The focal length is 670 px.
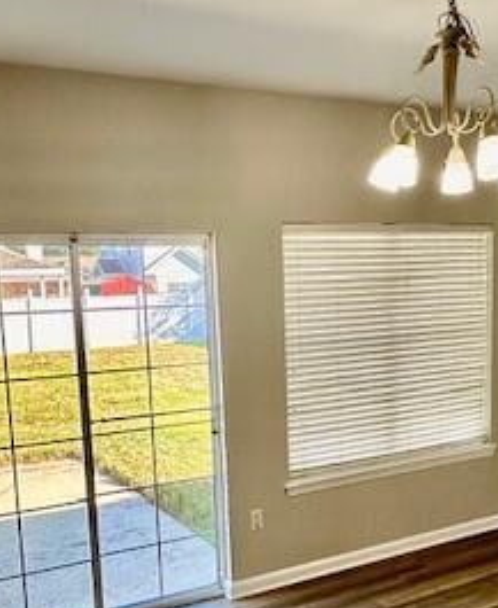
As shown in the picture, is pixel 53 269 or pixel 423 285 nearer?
pixel 53 269

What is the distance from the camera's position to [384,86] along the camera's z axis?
3.63 m

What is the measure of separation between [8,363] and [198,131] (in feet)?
4.90

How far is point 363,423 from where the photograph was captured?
3988 mm

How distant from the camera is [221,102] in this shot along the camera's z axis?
350 cm

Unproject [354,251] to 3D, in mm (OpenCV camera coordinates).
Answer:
(601, -292, 3938)

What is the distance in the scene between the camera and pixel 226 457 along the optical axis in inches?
138

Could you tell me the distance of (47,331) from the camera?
3.10m

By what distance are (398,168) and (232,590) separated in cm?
245

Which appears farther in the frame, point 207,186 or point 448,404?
point 448,404

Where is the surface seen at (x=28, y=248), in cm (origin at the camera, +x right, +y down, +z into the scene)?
(-103, -25, 307)

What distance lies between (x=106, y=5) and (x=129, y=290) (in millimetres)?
1325

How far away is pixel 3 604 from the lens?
3065 mm

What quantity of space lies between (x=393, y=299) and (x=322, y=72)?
142 centimetres

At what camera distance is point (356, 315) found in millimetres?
3956

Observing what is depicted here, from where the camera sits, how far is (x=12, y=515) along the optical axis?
3056 millimetres

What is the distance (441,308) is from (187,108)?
79.7 inches

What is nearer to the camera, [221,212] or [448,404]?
[221,212]

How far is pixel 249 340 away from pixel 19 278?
123 cm

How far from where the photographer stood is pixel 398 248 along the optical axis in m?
4.10

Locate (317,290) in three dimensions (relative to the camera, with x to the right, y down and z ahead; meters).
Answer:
(0.38, -0.06, 3.81)
